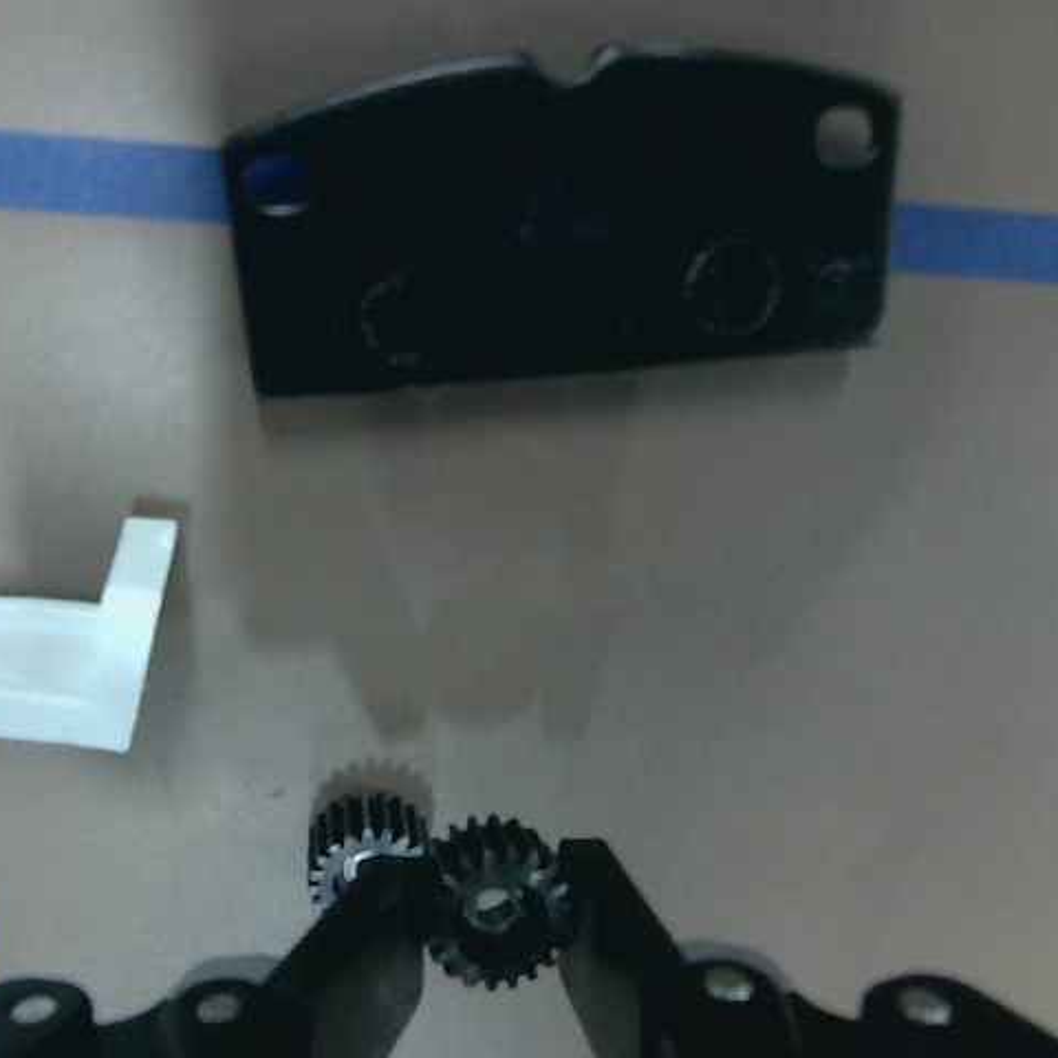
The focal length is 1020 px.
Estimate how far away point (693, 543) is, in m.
0.164
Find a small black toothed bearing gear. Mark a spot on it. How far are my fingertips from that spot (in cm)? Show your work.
Where the fingertips would meet: at (482, 899), depth: about 16.0 cm
Small black toothed bearing gear: at (501, 926), depth: about 13.2 cm
Forward = object depth - fingertip depth = 13.2 - 16.0 = -2.8 cm
Right of the fingertips: about 0.0 cm
Down from the fingertips: about -0.7 cm
Distance = sqrt(forward^2 + right^2 + down^2) = sqrt((-2.8)^2 + 0.0^2 + (-0.7)^2) = 2.9 cm
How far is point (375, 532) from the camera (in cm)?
15.8
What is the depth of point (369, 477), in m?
0.155
